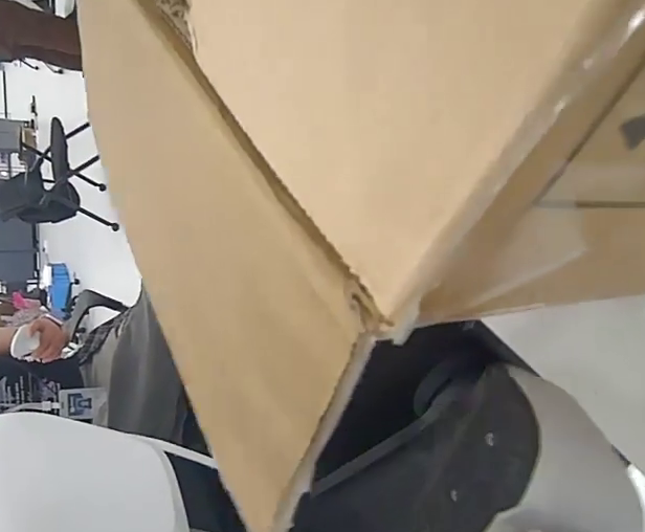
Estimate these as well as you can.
**Please tell me the depth of the black office chair at column 59, row 185 as seen from the camera.**
3.220 m

**Give me the depth of the spot at column 26, row 369.**
1.055 m

**Report the depth value at the spot at column 78, row 133.**
3.514 m

**In this photo, does the spot at column 562, row 340 lie less than 0.5 m from the point the shot was taken from? Reply YES or NO.**
YES

**Any idea how far the spot at column 81, row 443 is from the black office chair at column 59, row 185?**
3.310 m

